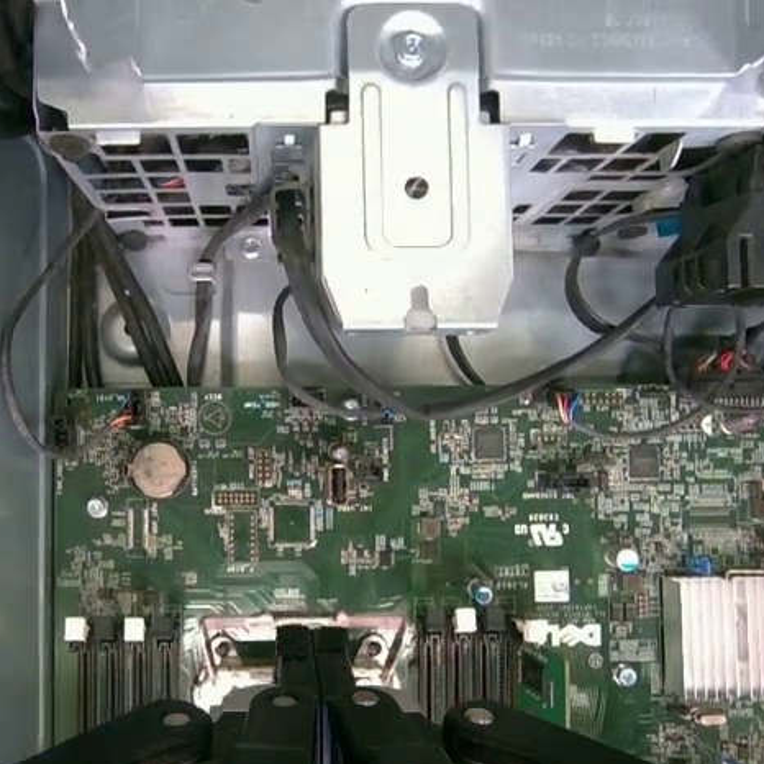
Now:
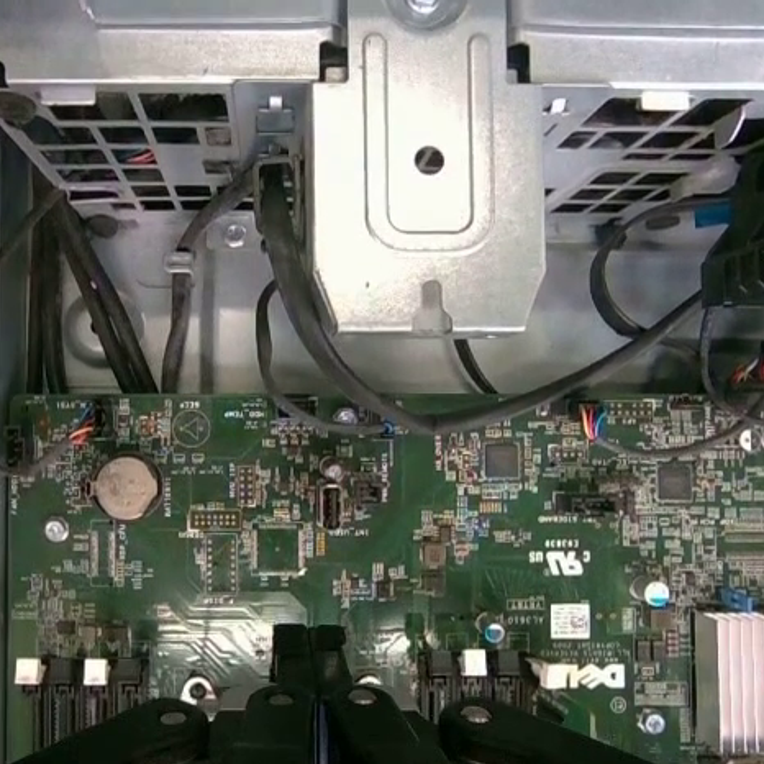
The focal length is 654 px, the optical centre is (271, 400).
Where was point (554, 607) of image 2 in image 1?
[538, 574]
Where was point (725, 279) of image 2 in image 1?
[673, 282]
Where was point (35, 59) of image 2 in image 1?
[92, 108]
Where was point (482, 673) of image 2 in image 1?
[473, 629]
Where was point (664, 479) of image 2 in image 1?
[635, 459]
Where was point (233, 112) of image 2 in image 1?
[253, 147]
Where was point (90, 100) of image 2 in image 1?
[136, 140]
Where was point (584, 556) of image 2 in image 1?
[563, 528]
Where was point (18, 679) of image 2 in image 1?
[67, 636]
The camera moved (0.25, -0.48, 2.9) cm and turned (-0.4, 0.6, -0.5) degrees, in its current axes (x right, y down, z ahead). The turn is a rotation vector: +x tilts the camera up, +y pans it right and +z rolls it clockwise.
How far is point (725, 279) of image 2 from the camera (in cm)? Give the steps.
Same point in image 1: (673, 282)
Lens distortion: small
With the camera's turn undone = (673, 282) rotated by (0.4, -0.6, 0.5) degrees = (665, 282)
Parallax in x = 665 - 725 = -60 px
Pixels from centre = 665 - 271 = 394 px
Depth = (focal length * move right - pixels from centre * move ahead) / parallax = (654 * 0.25 - 394 * 2.9) / (-60) = (163.5 - 1142.6) / (-60) = -979.1 / (-60) = 16.3 cm
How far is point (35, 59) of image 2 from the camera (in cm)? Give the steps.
Same point in image 1: (92, 108)
Lens distortion: small
With the camera's turn undone = (92, 108) rotated by (0.4, -0.6, 0.5) degrees = (87, 100)
Parallax in x = 87 - 35 = 52 px
Pixels from centre = 87 - 271 = -184 px
Depth = (focal length * move right - pixels from centre * move ahead) / parallax = (654 * 0.25 - (-184) * 2.9) / 52 = (163.5 - (-533.6)) / 52 = 697.1 / 52 = 13.4 cm
